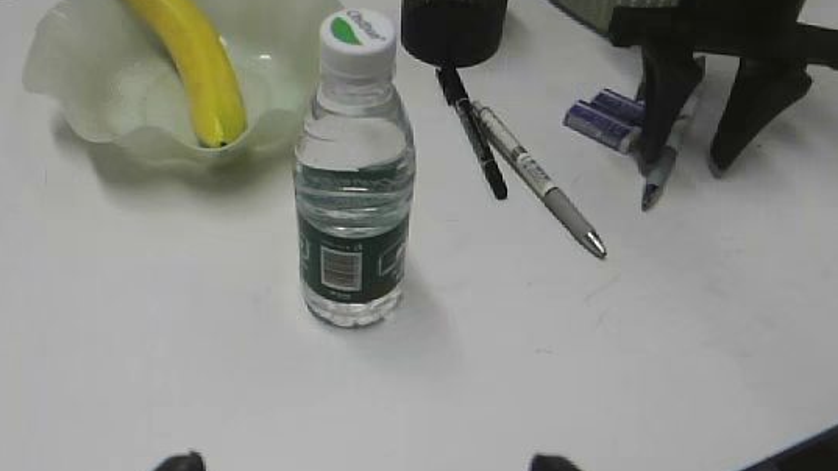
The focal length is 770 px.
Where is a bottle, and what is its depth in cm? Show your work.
Pixel: (355, 184)
Opposite edges: (295, 169), (415, 169)
Size in pixels = 415 - 295 = 120 px
Real size ≈ 5.6 cm
Distance = focal length × real size / size in pixels = 770 × 5.6 / 120 = 35.9 cm
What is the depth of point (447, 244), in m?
0.465
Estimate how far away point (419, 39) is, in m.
0.571
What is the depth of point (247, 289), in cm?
44.1
